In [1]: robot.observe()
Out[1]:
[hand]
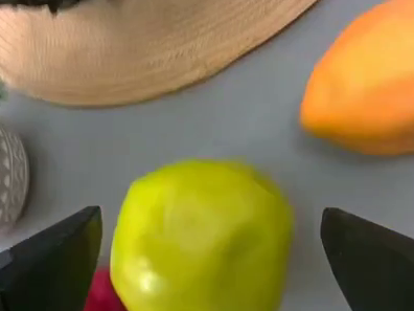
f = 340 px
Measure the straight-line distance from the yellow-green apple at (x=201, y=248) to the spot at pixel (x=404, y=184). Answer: 3.9 inches
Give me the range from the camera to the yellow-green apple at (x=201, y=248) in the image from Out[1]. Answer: 4.4 inches
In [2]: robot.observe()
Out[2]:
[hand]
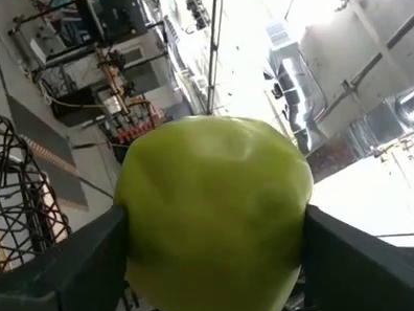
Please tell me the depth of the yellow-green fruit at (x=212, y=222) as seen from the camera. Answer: 3.6 inches
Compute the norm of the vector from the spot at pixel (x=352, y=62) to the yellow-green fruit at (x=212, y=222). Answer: 142.9 inches
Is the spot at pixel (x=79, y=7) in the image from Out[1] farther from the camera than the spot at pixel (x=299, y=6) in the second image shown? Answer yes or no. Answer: No
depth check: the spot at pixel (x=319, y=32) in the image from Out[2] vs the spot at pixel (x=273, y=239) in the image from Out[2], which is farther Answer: The spot at pixel (x=319, y=32) in the image from Out[2]
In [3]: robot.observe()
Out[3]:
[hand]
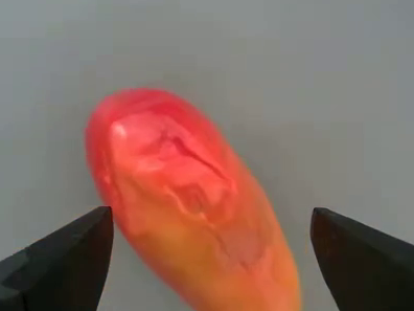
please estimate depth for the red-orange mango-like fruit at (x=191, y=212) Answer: 5.0 inches
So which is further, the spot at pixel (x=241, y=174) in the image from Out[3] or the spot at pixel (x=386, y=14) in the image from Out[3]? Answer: The spot at pixel (x=386, y=14) in the image from Out[3]
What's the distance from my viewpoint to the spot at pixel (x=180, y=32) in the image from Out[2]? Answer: 210.2 inches
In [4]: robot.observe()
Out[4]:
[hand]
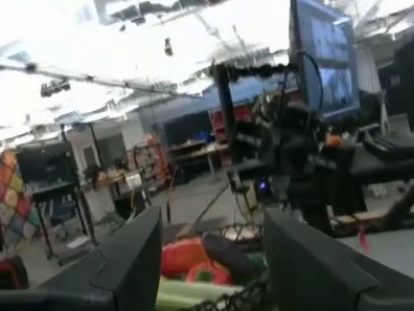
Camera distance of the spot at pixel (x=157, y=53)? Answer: 179.0 inches
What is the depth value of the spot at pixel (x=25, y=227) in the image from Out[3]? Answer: 7.0 inches
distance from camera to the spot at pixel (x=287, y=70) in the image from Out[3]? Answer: 6.9 inches
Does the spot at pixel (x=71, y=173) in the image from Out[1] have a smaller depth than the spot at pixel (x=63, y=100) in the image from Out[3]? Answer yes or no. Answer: No
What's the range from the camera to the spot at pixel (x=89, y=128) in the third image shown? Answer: 5.5 inches
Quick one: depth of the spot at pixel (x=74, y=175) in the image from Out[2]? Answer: 147.7 inches
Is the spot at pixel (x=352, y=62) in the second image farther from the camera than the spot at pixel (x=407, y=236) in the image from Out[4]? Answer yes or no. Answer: Yes
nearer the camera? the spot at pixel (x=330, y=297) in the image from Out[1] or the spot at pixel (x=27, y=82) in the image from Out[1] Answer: The spot at pixel (x=330, y=297) in the image from Out[1]
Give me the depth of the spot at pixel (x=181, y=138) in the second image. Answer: 4.0 inches
